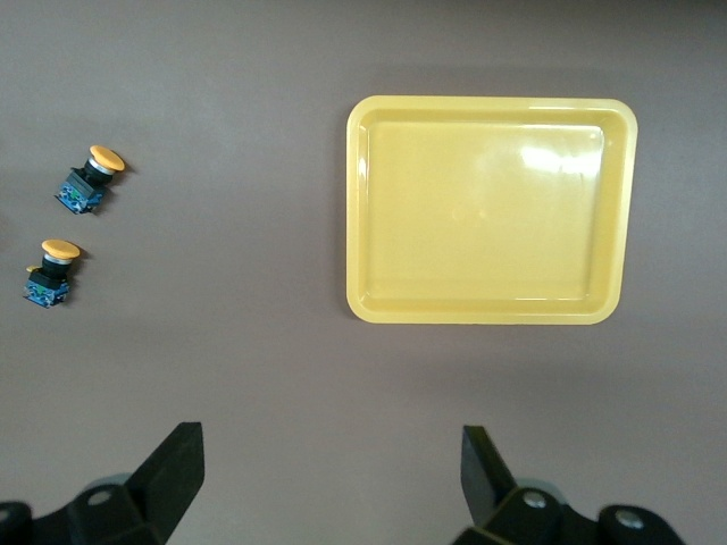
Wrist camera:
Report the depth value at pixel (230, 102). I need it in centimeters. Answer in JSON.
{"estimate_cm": 52.1}
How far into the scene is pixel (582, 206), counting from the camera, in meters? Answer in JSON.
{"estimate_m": 0.541}
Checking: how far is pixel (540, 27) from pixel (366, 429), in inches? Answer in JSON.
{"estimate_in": 21.3}
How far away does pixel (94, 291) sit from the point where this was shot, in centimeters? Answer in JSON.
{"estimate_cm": 55.9}
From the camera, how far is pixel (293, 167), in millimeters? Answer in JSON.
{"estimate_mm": 532}
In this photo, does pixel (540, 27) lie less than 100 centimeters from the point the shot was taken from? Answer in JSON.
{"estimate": true}
